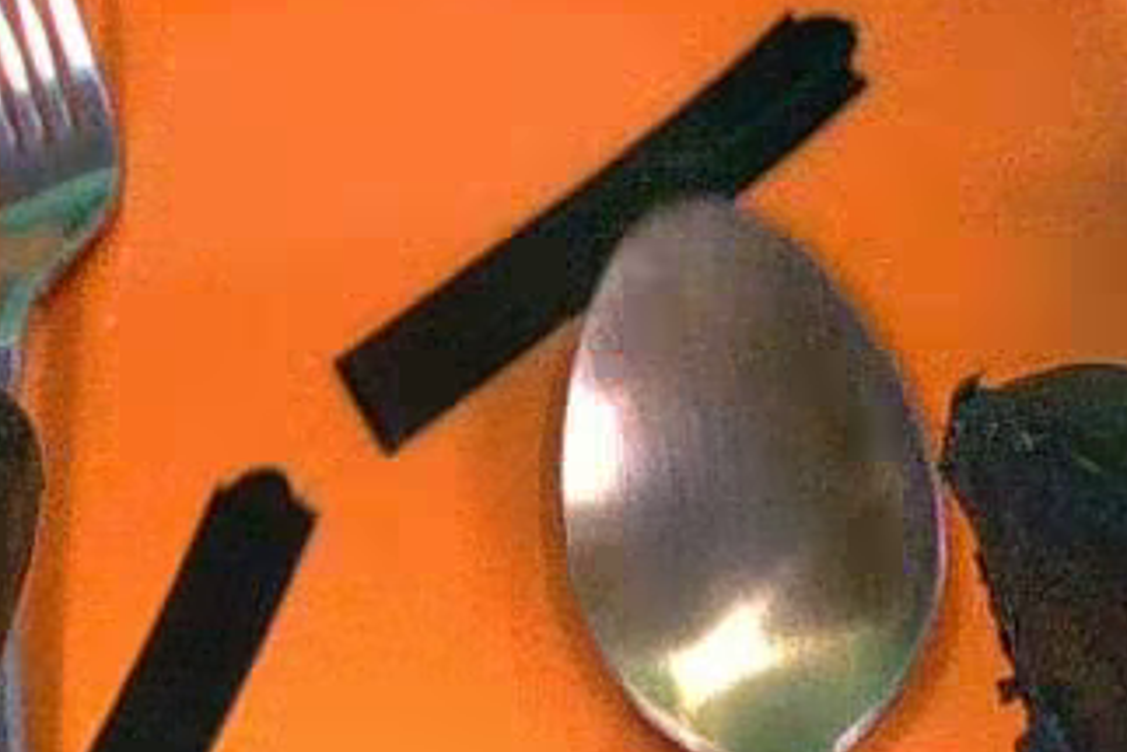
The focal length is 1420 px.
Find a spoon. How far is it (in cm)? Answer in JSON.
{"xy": [747, 508], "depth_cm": 16.1}
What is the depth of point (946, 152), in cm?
18.2
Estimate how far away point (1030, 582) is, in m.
0.090
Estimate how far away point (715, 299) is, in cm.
17.4
